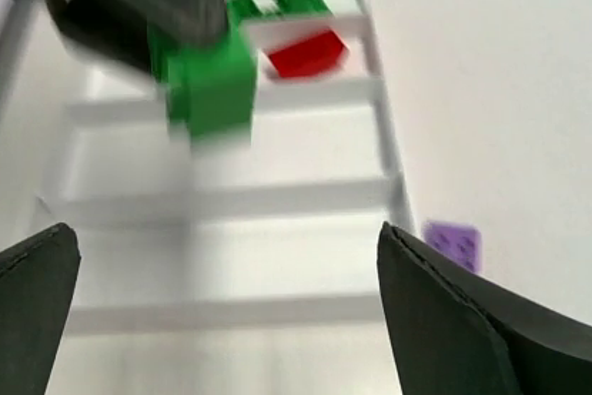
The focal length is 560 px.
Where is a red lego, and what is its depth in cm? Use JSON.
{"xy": [314, 54], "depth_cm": 47.5}
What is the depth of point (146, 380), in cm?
35.6
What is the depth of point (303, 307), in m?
0.345
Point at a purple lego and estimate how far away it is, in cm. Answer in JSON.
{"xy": [457, 240], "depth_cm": 36.5}
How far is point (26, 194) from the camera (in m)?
0.460
